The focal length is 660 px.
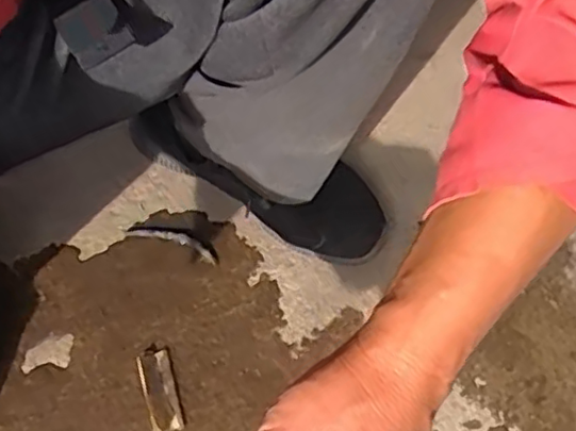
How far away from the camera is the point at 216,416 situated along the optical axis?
0.569 m

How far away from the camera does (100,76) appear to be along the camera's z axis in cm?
41.3

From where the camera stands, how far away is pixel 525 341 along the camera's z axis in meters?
0.604

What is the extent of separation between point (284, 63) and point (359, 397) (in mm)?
203

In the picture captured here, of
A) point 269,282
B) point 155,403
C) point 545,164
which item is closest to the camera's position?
point 545,164

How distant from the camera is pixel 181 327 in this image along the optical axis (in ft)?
1.969

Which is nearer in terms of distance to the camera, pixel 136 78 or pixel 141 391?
pixel 136 78

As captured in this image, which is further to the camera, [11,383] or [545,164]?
[11,383]

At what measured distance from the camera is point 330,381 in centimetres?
25.7

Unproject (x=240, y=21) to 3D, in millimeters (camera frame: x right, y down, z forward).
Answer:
(-25, -100, 345)

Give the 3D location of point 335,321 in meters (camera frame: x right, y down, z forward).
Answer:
(0.044, 0.098, 0.607)

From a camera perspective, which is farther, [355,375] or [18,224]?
[18,224]

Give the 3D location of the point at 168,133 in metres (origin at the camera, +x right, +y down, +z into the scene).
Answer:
(-0.108, -0.075, 0.608)

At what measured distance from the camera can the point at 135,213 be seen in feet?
2.136

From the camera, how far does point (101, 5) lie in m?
0.337

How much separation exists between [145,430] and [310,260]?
0.211m

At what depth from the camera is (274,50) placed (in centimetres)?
35.6

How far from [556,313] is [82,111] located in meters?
0.452

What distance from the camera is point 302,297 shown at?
619 mm

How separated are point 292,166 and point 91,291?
0.756ft

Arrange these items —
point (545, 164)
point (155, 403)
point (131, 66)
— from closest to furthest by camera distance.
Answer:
point (545, 164) → point (131, 66) → point (155, 403)

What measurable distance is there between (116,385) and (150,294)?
8.6 cm

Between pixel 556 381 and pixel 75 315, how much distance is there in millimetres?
435
